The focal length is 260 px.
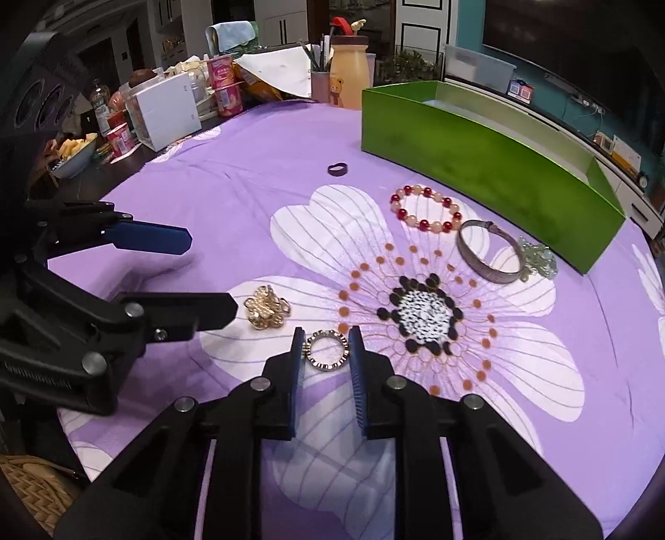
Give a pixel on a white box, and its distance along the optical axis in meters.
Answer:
(163,110), 0.297 meters

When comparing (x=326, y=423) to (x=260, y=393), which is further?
(x=326, y=423)

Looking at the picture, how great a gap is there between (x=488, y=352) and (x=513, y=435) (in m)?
0.08

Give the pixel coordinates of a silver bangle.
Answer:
(491, 257)

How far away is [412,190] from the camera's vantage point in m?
0.21

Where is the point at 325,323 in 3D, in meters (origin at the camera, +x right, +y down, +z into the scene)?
(-0.002, 0.029, 0.139)

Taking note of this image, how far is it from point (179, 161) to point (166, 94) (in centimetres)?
15.6

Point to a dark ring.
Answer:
(336,169)

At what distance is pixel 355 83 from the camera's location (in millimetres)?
341

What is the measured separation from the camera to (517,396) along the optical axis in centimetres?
10.2

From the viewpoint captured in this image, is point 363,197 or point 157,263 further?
point 363,197

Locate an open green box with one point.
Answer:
(478, 170)

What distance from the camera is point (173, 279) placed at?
16.0 centimetres

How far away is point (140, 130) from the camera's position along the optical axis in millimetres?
338

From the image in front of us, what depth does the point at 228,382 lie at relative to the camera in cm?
11.7

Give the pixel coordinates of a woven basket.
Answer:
(33, 490)

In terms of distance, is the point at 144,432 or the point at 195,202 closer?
the point at 144,432

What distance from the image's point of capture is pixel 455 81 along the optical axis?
1193 millimetres

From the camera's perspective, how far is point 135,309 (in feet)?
0.22

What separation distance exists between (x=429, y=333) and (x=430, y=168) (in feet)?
0.55

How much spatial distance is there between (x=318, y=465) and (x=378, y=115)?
28.2 centimetres

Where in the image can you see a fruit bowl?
(72,155)

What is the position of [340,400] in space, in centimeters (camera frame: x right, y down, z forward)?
(0.5, 6.2, 11.2)
